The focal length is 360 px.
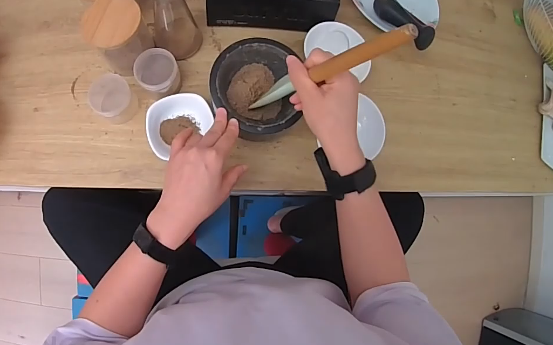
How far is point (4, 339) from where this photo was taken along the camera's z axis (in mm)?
1073

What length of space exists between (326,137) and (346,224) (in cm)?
10.7

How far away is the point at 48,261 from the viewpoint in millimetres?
1169

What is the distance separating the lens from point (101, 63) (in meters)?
0.534

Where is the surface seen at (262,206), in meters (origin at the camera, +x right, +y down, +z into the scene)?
(-0.044, 0.106, 1.142)

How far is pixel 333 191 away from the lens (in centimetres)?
41.7

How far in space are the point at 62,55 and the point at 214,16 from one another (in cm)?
27.5

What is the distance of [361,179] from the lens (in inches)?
15.45

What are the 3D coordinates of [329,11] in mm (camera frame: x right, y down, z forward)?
(99, -257, 542)

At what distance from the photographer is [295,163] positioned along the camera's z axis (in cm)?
56.8

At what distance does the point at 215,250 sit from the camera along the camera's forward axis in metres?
1.079

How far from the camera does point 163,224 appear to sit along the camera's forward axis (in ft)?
1.225

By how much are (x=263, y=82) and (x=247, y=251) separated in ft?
2.348

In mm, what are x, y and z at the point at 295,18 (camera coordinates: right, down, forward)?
(43, -251, 556)

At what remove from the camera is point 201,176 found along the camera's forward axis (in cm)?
38.9
